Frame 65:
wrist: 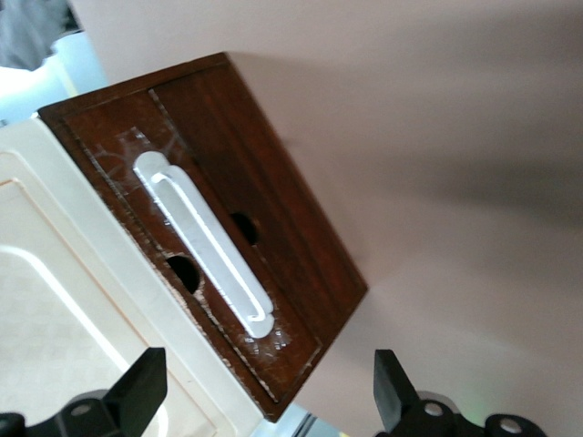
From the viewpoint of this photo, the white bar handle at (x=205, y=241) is 33 cm away.
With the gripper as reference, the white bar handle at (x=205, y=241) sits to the left.
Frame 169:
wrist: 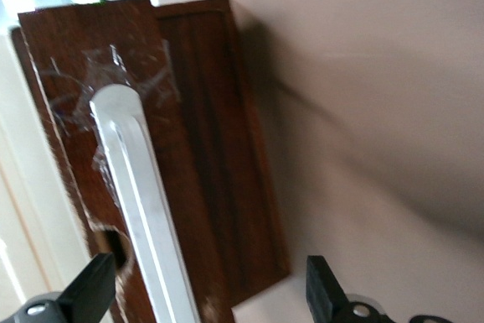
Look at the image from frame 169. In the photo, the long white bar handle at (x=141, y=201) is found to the left of the gripper.
